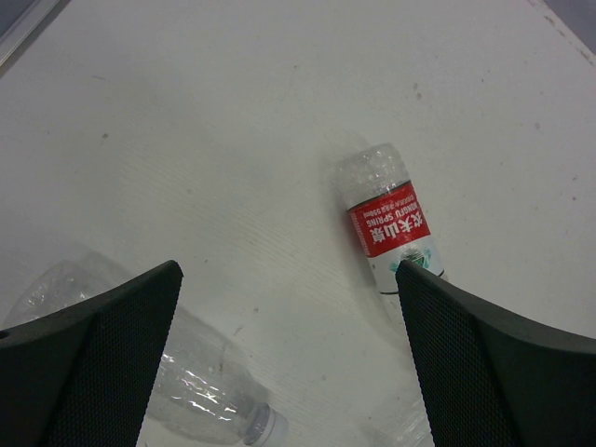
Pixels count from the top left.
Taking depth into account, what's the distance between the spot at pixel [507, 183] and the spot at pixel [491, 28], in meters? Round it. Return JSON. -> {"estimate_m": 0.19}
Are the camera and the spot at pixel [140, 62] separated by more than 0.1m? Return JSON. -> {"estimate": true}
How far is the spot at pixel [491, 28] from me, looking through this camera, in meters? Round it. Return JSON. -> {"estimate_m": 0.44}
Say the depth of the spot at pixel [507, 183]. Answer in meters. Round it. Return JSON. -> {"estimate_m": 0.43}
What's the range from the camera to the spot at pixel [69, 408], in meters? Round it. Return JSON. -> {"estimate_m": 0.08}
does the camera sit more than 0.2m from the spot at pixel [41, 92]
Return JSON. -> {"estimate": true}
Tell me: the spot at pixel [210, 359] or the spot at pixel [46, 280], which is nearer the camera? Return JSON. -> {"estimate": "spot at pixel [46, 280]"}
The spot at pixel [210, 359] from the spot at pixel [140, 62], distance, in meters? Round it. Return JSON. -> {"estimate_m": 0.25}
